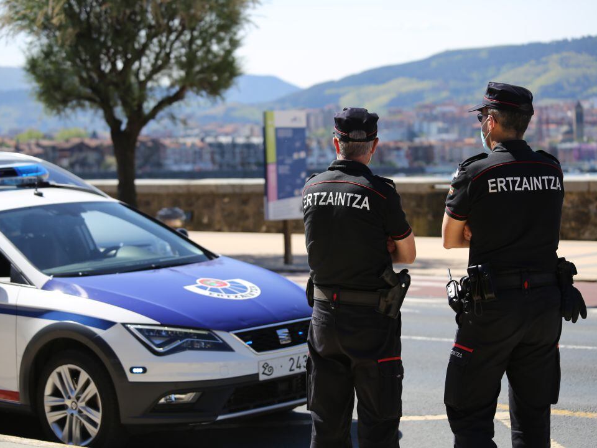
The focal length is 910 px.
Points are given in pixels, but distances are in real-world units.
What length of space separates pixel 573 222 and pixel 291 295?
1372 centimetres

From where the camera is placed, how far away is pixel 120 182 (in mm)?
19148

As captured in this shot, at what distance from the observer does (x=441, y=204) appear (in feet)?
64.0

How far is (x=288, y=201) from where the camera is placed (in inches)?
611

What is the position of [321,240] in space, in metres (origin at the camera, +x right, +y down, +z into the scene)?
(0.10, 0.07, 4.06)

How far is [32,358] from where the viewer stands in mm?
5320

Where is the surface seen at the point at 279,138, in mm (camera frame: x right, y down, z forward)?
(-322, -1452, 15415)

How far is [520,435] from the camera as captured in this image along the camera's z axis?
4080 millimetres

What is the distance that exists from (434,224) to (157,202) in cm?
758

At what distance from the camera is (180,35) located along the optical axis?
1835cm

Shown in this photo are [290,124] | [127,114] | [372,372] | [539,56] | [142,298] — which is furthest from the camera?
[539,56]

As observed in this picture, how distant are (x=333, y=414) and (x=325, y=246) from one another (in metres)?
0.75

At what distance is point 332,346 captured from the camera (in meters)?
4.00

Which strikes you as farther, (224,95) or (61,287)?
(224,95)

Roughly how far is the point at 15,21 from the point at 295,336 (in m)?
14.1

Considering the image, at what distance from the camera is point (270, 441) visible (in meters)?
5.66

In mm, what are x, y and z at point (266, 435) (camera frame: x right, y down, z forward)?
(-205, 1350, 5805)

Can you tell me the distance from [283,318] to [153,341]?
2.70 ft

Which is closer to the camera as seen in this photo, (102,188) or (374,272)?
(374,272)

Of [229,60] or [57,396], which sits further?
[229,60]

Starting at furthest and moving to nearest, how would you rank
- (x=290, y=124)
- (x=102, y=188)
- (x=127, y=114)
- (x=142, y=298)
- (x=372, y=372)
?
(x=102, y=188) → (x=127, y=114) → (x=290, y=124) → (x=142, y=298) → (x=372, y=372)

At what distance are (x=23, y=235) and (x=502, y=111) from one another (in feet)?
11.2

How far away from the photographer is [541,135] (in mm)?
34512
